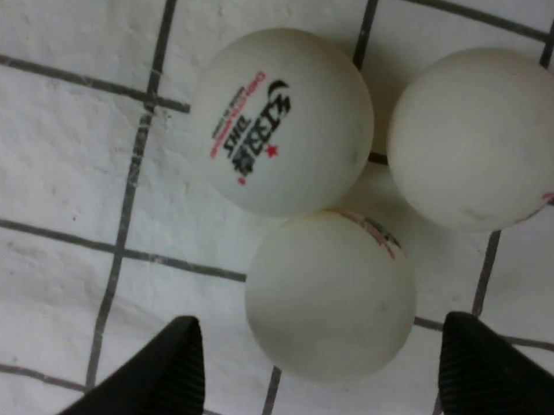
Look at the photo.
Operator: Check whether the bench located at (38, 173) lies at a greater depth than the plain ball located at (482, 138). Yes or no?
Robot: Yes.
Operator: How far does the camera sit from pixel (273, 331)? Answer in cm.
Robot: 11.2 cm.
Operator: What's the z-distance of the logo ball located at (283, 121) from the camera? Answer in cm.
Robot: 9.6 cm.
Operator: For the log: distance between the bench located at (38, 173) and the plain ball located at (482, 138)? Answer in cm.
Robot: 10.6 cm.
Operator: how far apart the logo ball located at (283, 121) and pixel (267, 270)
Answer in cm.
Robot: 3.5 cm.
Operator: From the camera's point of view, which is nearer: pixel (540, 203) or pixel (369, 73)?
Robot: Pixel (540, 203).
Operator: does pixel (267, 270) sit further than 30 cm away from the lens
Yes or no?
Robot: No.
